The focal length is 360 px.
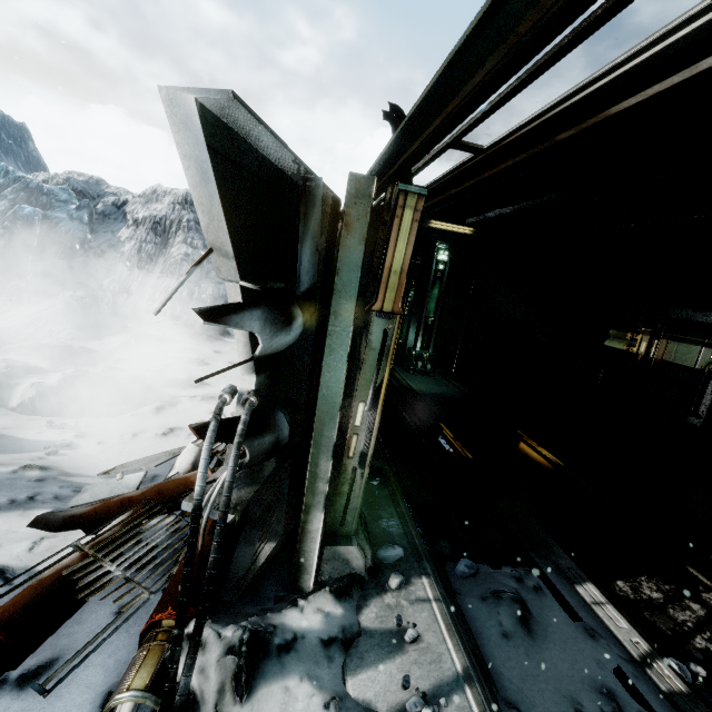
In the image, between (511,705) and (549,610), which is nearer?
(511,705)

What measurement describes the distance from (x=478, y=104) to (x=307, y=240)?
1066 mm

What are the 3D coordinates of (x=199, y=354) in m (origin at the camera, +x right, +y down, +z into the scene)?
(-3.80, -0.04, 8.66)

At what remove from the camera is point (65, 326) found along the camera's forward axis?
9805 millimetres

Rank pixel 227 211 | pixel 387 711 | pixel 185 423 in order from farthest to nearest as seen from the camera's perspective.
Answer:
1. pixel 185 423
2. pixel 387 711
3. pixel 227 211

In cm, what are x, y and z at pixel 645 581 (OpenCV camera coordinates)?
(306, 238, 376)

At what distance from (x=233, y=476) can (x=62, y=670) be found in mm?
1361

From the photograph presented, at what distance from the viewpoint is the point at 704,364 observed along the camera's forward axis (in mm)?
7273

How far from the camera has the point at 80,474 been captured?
374cm

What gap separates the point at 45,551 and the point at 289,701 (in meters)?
2.21

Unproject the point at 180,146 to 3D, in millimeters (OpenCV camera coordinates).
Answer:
(-671, -803, 1363)

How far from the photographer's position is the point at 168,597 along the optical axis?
2.10m

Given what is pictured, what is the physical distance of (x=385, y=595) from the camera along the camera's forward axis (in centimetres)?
256

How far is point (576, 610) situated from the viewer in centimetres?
323

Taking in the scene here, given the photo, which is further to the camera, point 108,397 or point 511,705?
point 108,397

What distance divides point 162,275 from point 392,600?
43.3 feet

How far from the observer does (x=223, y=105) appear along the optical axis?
4.10 ft

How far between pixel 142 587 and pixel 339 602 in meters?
1.32

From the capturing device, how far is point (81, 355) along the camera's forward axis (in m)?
7.33

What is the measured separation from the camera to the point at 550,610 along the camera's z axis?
3174 millimetres

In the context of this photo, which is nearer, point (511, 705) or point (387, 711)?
point (387, 711)

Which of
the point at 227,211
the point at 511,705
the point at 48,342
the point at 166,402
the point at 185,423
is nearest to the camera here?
the point at 227,211

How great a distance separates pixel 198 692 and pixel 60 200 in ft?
59.5
